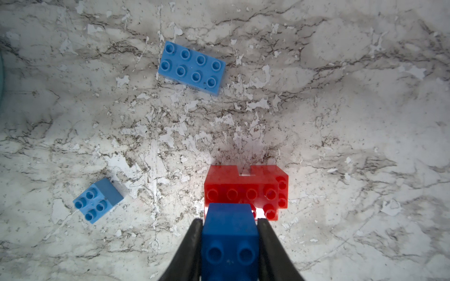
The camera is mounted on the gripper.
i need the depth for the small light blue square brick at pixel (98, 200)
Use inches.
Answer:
6.8
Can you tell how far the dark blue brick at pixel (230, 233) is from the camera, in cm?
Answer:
7.7
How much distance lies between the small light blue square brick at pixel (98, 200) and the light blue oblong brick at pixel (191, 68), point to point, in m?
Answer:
0.167
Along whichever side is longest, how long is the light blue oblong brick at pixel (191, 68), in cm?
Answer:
6.4
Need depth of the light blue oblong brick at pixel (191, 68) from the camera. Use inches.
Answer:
6.3
